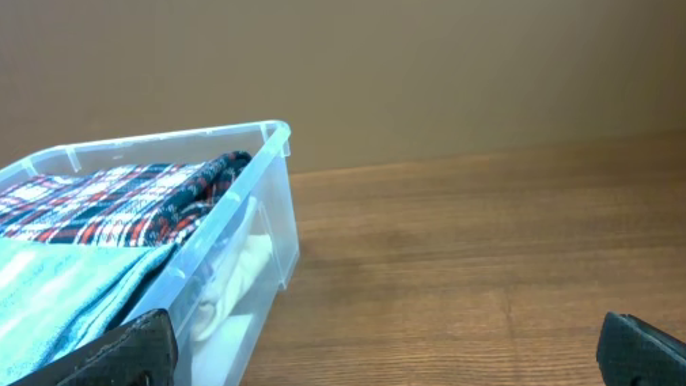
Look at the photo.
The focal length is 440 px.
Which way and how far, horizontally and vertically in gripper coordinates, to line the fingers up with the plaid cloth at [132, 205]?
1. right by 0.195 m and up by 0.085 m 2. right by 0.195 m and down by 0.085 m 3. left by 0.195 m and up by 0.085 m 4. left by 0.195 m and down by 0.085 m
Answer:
4
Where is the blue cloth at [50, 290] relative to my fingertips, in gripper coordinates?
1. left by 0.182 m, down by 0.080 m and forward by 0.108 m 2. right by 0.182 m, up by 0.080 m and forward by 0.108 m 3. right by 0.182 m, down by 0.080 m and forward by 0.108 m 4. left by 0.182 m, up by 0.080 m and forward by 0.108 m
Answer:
1
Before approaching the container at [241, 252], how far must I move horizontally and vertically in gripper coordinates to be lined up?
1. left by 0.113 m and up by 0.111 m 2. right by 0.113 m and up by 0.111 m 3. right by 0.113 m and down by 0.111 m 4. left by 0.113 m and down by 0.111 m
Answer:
4
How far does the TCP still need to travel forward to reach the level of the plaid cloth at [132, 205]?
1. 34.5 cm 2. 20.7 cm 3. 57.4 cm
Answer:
2
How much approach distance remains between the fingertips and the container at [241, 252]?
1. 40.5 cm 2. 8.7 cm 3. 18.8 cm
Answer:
3
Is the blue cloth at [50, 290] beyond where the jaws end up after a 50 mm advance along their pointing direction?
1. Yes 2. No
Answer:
1
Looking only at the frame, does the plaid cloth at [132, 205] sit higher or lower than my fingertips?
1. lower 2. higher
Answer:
2
